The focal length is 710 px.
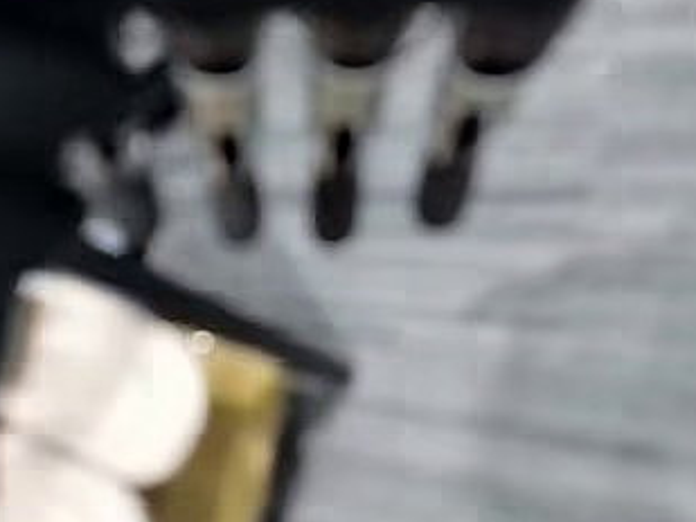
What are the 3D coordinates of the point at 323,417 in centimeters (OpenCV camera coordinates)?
(-2.4, 15.2, 67.5)

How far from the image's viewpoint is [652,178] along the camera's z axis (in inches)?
25.10

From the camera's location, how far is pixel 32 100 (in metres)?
0.069

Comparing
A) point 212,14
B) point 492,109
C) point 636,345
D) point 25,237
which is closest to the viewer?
point 25,237

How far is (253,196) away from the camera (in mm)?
164

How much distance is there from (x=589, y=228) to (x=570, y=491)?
8.91 inches

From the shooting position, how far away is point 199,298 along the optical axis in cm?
52.7

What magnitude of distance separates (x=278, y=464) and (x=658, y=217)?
40.5 centimetres

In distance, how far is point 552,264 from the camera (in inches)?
25.35

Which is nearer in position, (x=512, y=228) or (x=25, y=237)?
(x=25, y=237)

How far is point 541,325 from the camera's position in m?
0.632

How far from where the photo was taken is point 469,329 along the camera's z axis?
651 mm

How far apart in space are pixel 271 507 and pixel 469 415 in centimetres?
21.4

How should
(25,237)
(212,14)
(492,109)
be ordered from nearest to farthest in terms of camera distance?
(25,237) → (212,14) → (492,109)

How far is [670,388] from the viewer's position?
22.98 inches

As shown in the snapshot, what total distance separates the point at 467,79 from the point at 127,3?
0.219 ft

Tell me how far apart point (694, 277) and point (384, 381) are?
0.271 metres

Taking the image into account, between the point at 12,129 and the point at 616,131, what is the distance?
0.654 metres

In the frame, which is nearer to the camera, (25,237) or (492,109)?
(25,237)

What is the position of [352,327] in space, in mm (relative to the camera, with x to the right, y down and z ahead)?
(4, 65, 691)

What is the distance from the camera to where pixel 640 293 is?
2.010ft

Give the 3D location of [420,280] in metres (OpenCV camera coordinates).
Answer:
(0.068, 0.019, 0.680)
